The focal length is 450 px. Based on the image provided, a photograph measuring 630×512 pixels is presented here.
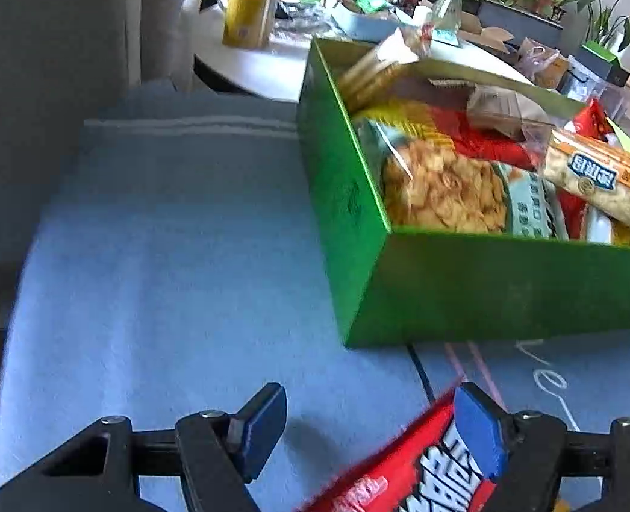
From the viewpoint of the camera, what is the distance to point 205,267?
8.08 inches

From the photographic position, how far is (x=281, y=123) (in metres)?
0.318

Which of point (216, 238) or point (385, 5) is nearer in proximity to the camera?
point (216, 238)

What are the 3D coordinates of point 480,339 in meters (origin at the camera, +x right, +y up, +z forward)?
(0.078, -0.039, 0.203)

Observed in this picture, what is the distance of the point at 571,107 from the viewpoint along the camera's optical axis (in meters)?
0.352

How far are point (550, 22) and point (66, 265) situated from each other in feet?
9.171

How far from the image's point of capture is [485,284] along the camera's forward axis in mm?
172

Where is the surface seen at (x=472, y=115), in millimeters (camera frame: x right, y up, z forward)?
(97, 90, 265)

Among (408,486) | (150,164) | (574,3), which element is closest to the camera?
(408,486)

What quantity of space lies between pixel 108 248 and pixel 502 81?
31.4 centimetres

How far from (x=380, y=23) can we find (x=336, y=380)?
798mm

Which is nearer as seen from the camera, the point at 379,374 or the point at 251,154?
the point at 379,374

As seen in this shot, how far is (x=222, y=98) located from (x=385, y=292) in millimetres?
235

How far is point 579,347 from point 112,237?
9.73 inches

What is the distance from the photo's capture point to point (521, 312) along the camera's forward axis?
0.190 meters

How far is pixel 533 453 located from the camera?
0.076m

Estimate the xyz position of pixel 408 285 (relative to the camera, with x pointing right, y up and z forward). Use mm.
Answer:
(35, -11, 166)

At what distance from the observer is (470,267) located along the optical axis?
0.164m

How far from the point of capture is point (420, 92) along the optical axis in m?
0.324

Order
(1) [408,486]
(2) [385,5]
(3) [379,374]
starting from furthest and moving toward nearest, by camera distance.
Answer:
1. (2) [385,5]
2. (3) [379,374]
3. (1) [408,486]

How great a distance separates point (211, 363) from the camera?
0.559 ft

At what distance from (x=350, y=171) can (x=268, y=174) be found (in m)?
0.092

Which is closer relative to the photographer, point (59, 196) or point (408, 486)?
point (408, 486)
